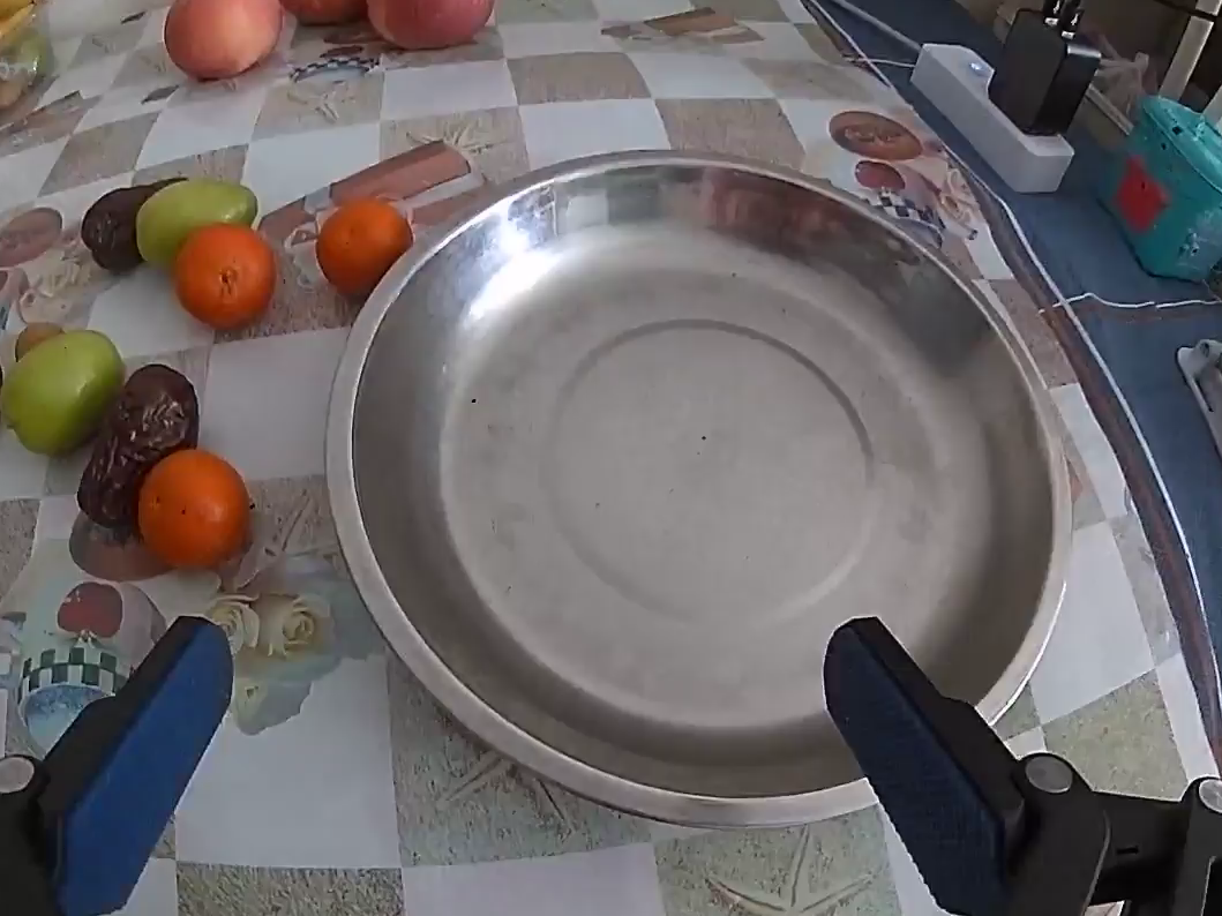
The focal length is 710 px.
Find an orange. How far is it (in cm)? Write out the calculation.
Pixel: (362, 240)
Opposite edges: (328, 280), (391, 205)
Size in the image = √((391 - 328)² + (280 - 205)²) = 98 px
Real size ≈ 3.6 cm
Depth = focal length × real size / size in the image = 710 × 3.6 / 98 = 26.1 cm
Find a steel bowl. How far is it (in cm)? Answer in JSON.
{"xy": [664, 417], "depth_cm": 23.7}
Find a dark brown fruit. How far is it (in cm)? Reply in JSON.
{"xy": [151, 422], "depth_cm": 20.3}
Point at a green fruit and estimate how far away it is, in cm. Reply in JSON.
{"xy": [54, 396], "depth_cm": 20.8}
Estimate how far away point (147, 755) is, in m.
0.075
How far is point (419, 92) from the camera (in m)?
0.335
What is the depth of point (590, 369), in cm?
24.7
